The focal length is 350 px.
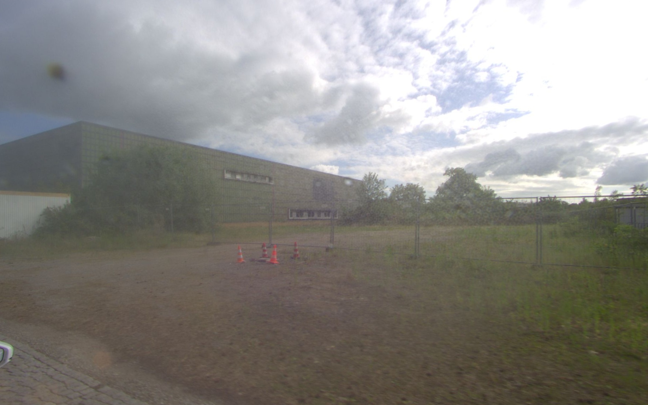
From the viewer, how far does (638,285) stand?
22.7 feet

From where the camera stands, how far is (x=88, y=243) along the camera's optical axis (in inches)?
695

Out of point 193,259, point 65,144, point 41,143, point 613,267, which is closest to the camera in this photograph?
point 613,267

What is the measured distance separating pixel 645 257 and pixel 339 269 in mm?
8316

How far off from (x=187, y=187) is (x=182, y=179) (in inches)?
126

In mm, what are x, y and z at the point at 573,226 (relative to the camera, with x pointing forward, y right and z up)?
(27911, 19950, -1816)

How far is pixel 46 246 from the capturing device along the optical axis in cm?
1632

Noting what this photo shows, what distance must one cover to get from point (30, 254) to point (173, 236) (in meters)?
6.62

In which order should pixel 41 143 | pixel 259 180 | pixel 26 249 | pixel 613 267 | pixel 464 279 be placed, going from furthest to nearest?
1. pixel 259 180
2. pixel 41 143
3. pixel 26 249
4. pixel 613 267
5. pixel 464 279

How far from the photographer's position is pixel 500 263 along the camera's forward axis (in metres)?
9.82

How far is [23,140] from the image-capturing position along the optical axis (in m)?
40.9

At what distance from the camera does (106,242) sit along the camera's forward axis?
55.5 ft

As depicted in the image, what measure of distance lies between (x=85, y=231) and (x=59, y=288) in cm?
1499

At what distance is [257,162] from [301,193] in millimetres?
12807

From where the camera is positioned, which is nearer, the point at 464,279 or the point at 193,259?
the point at 464,279

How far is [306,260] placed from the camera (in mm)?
10551

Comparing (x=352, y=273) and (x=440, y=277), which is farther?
(x=352, y=273)

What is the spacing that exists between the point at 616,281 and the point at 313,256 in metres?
7.52

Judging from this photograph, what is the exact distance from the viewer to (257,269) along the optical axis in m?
9.39

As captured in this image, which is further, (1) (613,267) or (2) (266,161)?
(2) (266,161)

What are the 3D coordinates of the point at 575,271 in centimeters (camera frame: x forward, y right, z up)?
(920, 664, -175)

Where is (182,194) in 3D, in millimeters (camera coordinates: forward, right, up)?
(28882, -11820, 656)

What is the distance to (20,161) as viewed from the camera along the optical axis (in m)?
41.4
